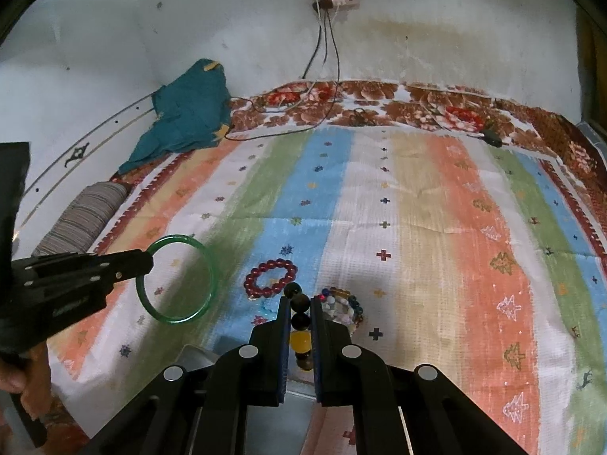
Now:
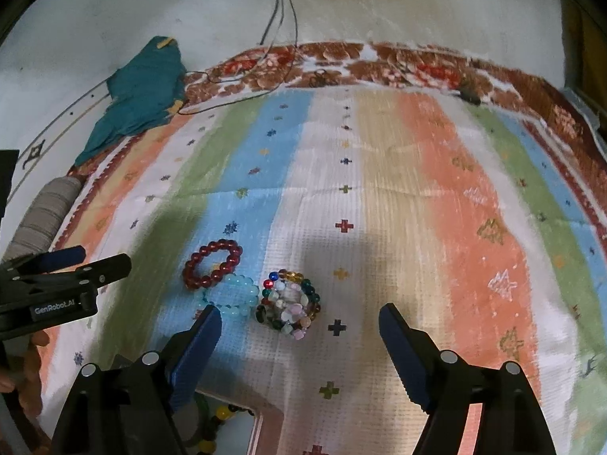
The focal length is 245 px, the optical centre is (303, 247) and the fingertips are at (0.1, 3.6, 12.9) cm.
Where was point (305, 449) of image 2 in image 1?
[346, 429]
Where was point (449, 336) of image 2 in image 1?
[462, 347]
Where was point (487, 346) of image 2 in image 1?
[494, 356]
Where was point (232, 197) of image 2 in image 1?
[287, 223]
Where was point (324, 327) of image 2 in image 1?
[366, 333]
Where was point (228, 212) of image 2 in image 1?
[283, 236]
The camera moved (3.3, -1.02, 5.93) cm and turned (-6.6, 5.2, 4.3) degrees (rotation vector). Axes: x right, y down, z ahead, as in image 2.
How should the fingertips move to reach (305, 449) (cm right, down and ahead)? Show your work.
Match in image 1: (346, 429)
Lens distortion: too large to triangulate
Estimated depth ≈ 14.5 cm
Right of the camera ≈ 0.1 cm
Down from the camera ≈ 16.0 cm
From the fingertips = (right, down, depth) − fingertips = (0.1, 16.0, 14.5) − (0.1, 3.6, 12.9) = (0.0, 12.4, 1.6) cm
If I closed now, would that point be between the fingertips? no
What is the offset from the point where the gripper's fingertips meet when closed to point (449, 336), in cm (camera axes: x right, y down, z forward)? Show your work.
Match in image 1: (462, 347)
Lens distortion: too large to triangulate
Estimated depth ≈ 18.8 cm
Right of the camera ≈ 13.6 cm
Down from the camera ≈ 8.3 cm
From the fingertips = (right, down, depth) − fingertips = (13.6, 8.3, 18.8) − (0.1, 3.6, 12.9) = (13.5, 4.7, 5.9) cm
If I closed now, would that point be between the fingertips? no
